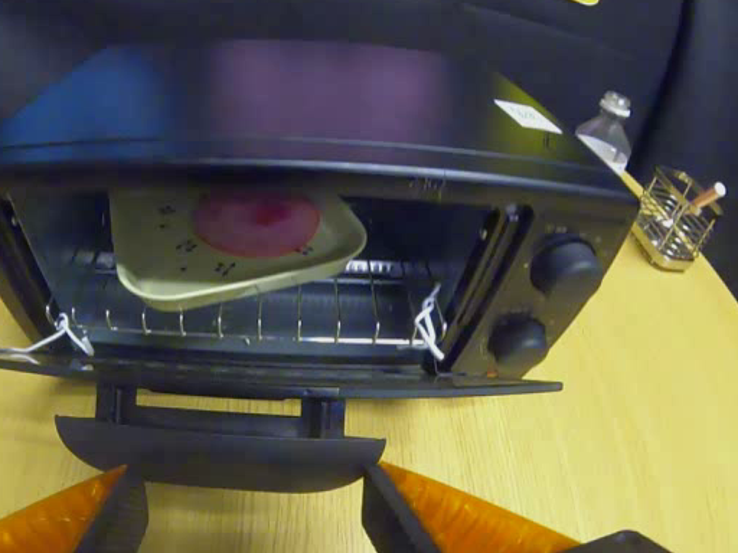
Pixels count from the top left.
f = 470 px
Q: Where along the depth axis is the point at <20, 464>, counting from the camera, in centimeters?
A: 21
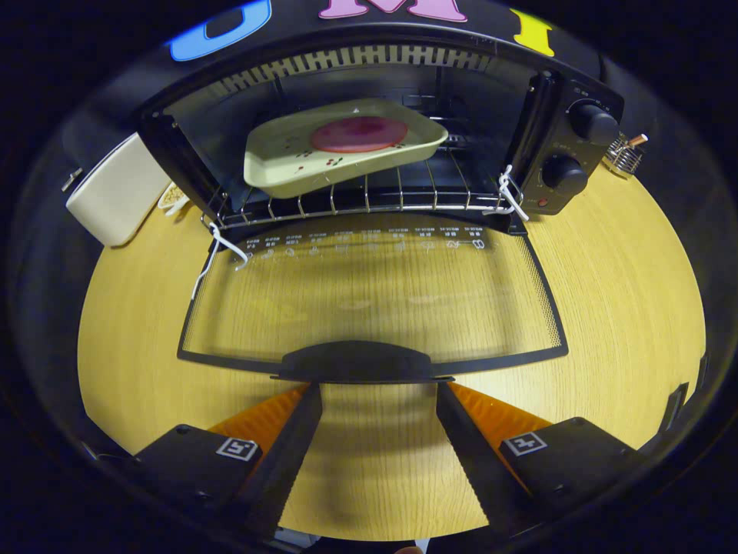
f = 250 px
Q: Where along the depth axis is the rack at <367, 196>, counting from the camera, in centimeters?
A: 17
